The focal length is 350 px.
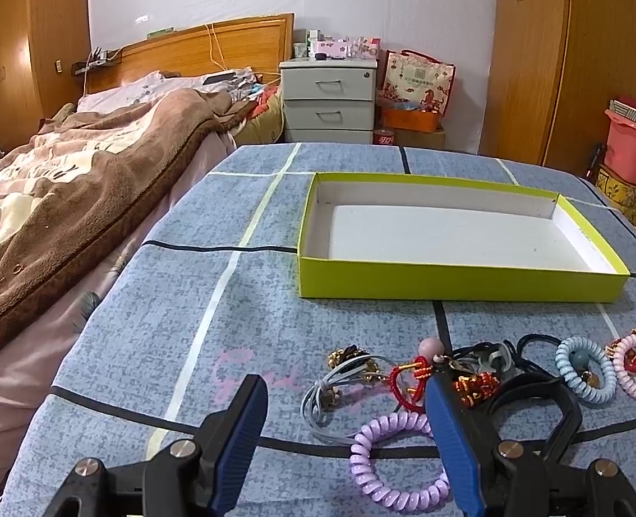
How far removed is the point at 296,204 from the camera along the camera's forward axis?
35.0 cm

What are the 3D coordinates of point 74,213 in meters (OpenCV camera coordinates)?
(-0.448, -0.094, 0.517)

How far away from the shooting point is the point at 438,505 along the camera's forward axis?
0.386 feet

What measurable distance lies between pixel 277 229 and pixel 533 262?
0.231 m

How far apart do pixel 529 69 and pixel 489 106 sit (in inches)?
20.76

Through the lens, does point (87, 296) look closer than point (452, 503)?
No

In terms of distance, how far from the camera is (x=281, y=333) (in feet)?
0.703

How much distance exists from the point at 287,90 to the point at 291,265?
1271 mm

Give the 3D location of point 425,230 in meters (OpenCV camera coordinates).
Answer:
(0.098, -0.027, 0.304)

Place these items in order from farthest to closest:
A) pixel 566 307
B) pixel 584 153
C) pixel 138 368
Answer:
pixel 584 153
pixel 566 307
pixel 138 368

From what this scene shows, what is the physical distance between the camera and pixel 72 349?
197 millimetres

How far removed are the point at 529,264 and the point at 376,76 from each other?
1.239 m

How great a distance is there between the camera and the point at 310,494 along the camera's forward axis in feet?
0.415

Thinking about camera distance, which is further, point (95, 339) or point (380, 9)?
point (380, 9)

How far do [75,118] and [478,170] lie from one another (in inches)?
75.13

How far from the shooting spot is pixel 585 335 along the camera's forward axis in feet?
0.635

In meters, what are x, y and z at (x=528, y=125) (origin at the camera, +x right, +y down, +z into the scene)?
(0.782, -0.529, 1.067)

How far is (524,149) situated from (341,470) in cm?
135.9

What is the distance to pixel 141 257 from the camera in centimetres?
27.3

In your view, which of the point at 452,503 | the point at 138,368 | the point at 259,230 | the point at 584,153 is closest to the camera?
the point at 452,503

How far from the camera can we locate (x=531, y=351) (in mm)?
189

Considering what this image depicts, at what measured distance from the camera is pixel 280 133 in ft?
4.570

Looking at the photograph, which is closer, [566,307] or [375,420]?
[375,420]
